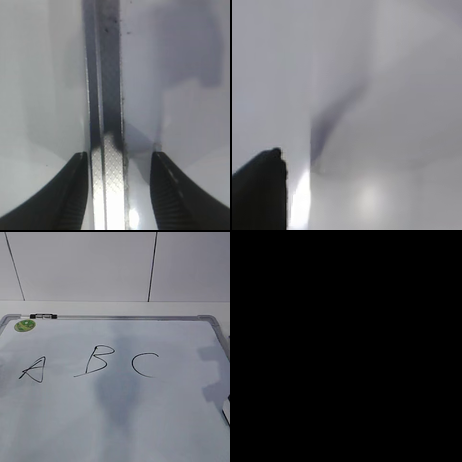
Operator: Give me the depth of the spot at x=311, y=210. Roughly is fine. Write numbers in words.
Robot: Fifteen centimetres
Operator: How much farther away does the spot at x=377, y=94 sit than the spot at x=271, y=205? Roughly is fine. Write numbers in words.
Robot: Two centimetres
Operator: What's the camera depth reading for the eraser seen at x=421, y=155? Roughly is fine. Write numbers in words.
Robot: Fourteen centimetres
